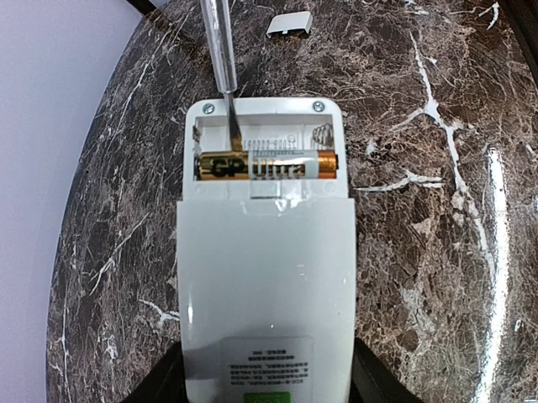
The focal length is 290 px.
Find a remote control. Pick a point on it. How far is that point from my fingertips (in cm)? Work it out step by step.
Where the fingertips would meet: pixel (269, 354), depth: about 9.2 cm
Remote control: pixel (266, 252), depth: about 8.2 cm
Ahead = object depth - fingertip depth = 8.2 - 9.2 = -1.0 cm
Right of the fingertips: about -0.1 cm
Down from the fingertips: about -4.0 cm
Distance = sqrt(ahead^2 + right^2 + down^2) = sqrt((-1.0)^2 + (-0.1)^2 + (-4.0)^2) = 4.1 cm
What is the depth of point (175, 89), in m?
0.392
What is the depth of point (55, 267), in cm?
44.0
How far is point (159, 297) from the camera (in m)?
0.292
